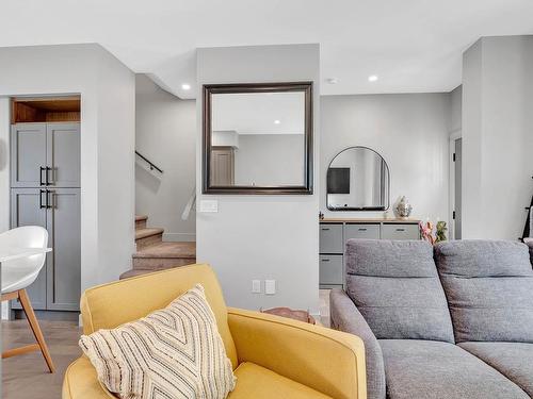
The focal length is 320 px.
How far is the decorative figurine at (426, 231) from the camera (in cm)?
405.3
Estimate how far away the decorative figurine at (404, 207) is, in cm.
443.4
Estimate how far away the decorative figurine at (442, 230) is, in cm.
422.3
